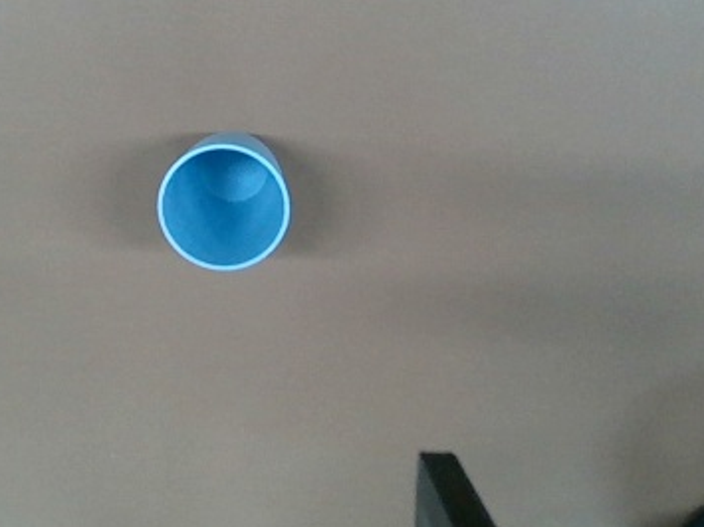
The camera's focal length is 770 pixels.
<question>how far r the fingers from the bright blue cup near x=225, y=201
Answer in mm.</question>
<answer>401 millimeters</answer>
